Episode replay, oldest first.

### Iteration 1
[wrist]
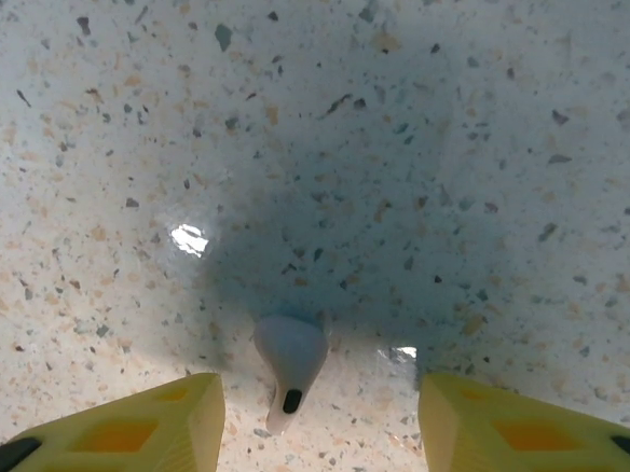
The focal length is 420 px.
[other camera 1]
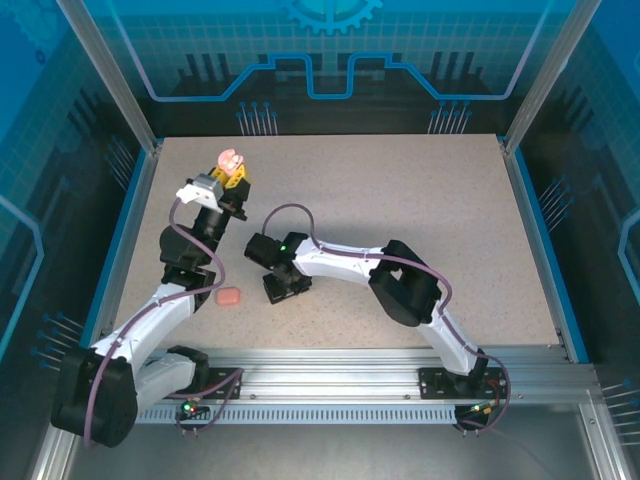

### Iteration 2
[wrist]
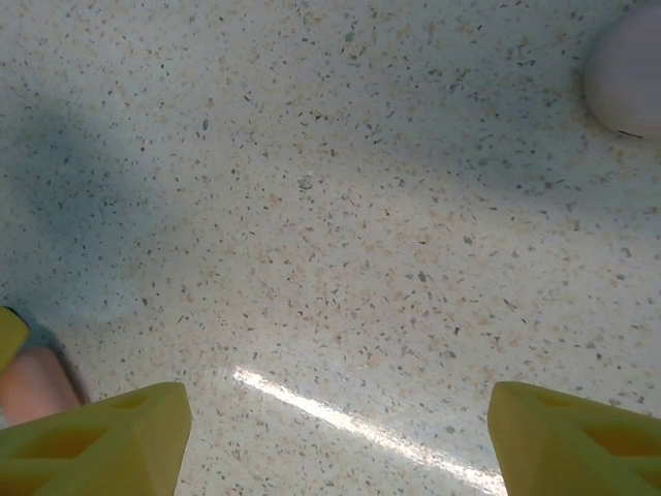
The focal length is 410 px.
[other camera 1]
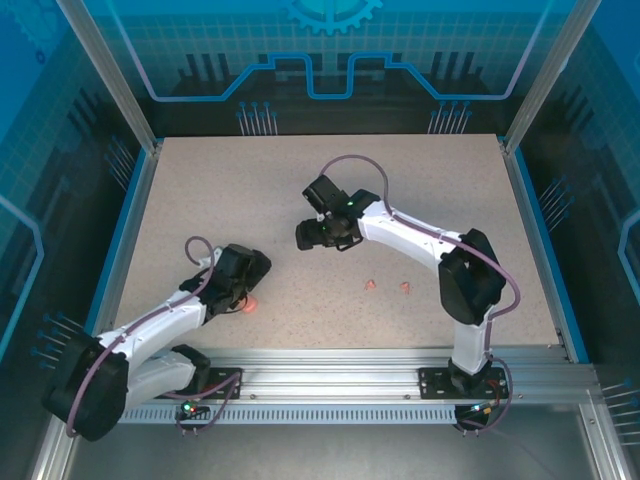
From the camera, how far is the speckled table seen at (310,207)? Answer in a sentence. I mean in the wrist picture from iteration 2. The estimated depth of the speckled table seen at (310,207) from the camera is 7.9 in.
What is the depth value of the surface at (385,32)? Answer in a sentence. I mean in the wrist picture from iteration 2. Along the camera's viewing axis, the surface at (385,32) is 7.3 in out.
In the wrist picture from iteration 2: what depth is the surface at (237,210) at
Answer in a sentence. In camera coordinates, the surface at (237,210) has a depth of 8.3 in.
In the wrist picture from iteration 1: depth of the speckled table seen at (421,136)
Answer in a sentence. The image puts the speckled table seen at (421,136) at a depth of 3.1 in.
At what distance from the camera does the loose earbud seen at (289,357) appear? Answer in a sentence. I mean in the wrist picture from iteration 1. The loose earbud seen at (289,357) has a depth from the camera of 3.4 in.
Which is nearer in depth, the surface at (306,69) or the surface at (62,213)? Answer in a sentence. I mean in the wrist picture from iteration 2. Of the surface at (306,69) and the surface at (62,213), nearest the camera position is the surface at (306,69).
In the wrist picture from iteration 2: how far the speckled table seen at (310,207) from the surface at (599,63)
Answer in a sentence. A string stretched from the speckled table seen at (310,207) to the surface at (599,63) would measure 5.2 in.
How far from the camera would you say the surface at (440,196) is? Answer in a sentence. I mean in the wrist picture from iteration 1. The camera sees the surface at (440,196) at a depth of 3.3 in.
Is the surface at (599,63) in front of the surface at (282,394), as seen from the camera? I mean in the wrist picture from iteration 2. Yep.
